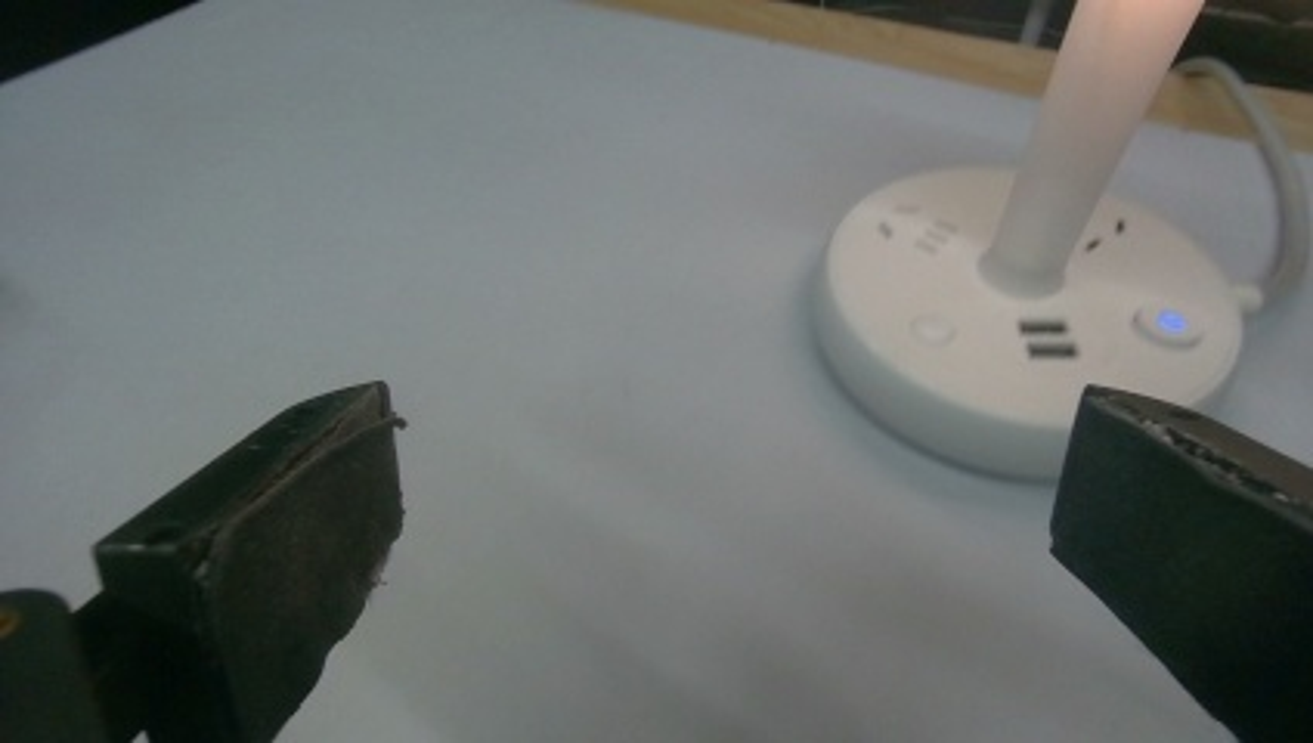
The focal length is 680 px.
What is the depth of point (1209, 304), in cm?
18.8
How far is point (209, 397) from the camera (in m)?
0.234
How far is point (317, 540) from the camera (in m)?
0.069
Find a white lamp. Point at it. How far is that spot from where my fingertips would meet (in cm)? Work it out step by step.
Where the fingertips would meet: at (708, 410), depth ≈ 11.2 cm
White lamp: at (1014, 286), depth ≈ 19.5 cm
Ahead = object depth - fingertip depth = 19.5 - 11.2 = 8.3 cm
Right of the fingertips ≈ 9.5 cm
Down from the fingertips ≈ -3.1 cm
Straight-line distance = √(ahead² + right² + down²) = √(8.3² + 9.5² + (-3.1)²) = 13.0 cm
